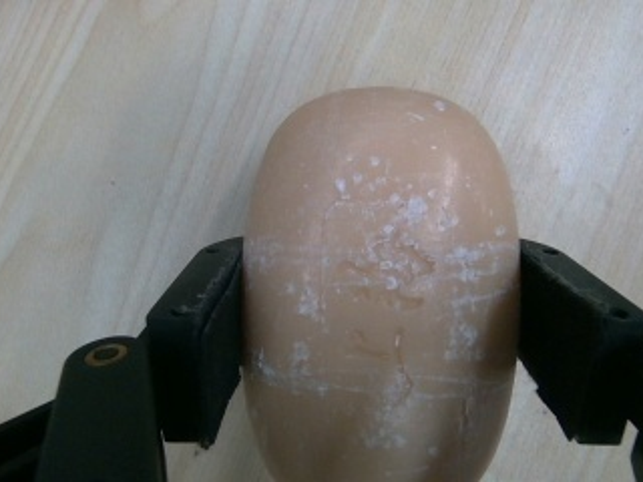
Query: depth from camera for the soap bar near 384,292
A: 75 millimetres
B: 44 millimetres
Result: A: 75 millimetres
Query: What's the camera's distance to the surface at 424,211?
A: 29 millimetres
B: 47 millimetres
C: 18 millimetres
D: 75 millimetres
Result: D: 75 millimetres
Query: Estimate the true distance between the soap bar near 384,292 and the surface at 424,211.
A: 16 millimetres
B: 32 millimetres
Result: A: 16 millimetres
Query: Distance between the surface at 559,294 and the surface at 171,103 please
A: 111 millimetres
B: 220 millimetres
Result: A: 111 millimetres
Query: Tell me the distance from the camera to the surface at 559,294.
A: 124 millimetres
B: 76 millimetres
Result: B: 76 millimetres
Query: What depth does the camera see the surface at 571,71 at?
A: 68 millimetres
B: 224 millimetres
C: 123 millimetres
Result: C: 123 millimetres
Query: The surface at 539,153 — depth?
A: 26 millimetres
B: 123 millimetres
C: 12 millimetres
D: 56 millimetres
Result: B: 123 millimetres
Query: Of the surface at 545,229 and the surface at 479,312, is the latter farther from the camera?
A: No
B: Yes
Result: A: No
